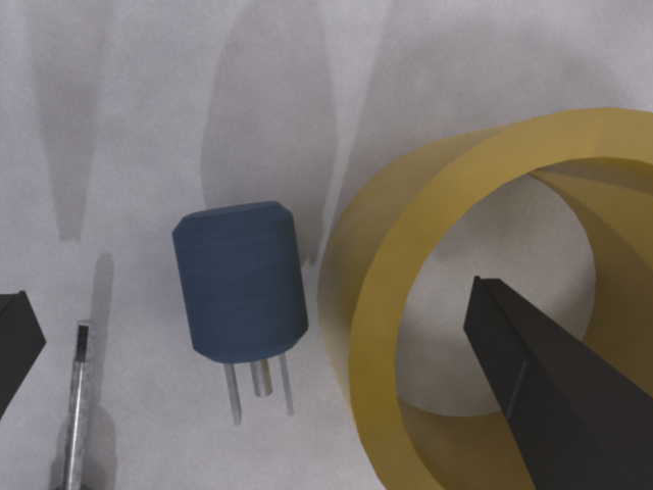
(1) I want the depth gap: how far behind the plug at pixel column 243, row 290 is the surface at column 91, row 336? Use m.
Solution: 0.022
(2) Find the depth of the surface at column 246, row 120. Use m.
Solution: 0.125
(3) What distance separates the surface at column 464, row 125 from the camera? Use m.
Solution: 0.133
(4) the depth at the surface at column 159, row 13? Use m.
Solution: 0.118
